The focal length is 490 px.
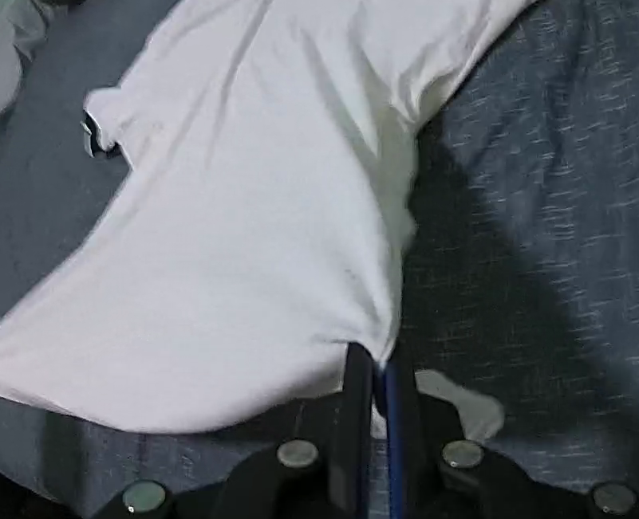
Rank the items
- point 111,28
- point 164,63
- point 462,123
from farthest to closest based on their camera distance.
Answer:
point 111,28
point 164,63
point 462,123

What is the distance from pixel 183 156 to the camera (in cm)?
42.6

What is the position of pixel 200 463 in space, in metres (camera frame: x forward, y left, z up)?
(0.345, 0.093, -0.156)

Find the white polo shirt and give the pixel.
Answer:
(281, 131)

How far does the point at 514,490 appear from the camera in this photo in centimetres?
6.9

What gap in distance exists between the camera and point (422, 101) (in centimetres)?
30.8

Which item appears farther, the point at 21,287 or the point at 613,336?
the point at 21,287

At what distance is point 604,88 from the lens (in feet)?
0.78

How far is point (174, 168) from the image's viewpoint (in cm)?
42.4

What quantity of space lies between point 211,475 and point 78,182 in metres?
0.48

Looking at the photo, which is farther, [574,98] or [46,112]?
[46,112]

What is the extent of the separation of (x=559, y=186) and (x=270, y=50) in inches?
11.56

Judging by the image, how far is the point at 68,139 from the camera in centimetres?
73.0

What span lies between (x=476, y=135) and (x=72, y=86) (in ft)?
2.72

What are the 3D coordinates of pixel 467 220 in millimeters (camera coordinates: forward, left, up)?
(274, -85, 22)

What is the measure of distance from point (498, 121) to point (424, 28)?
9.9 cm

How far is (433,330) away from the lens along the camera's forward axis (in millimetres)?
265

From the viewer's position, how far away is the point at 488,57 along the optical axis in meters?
0.30
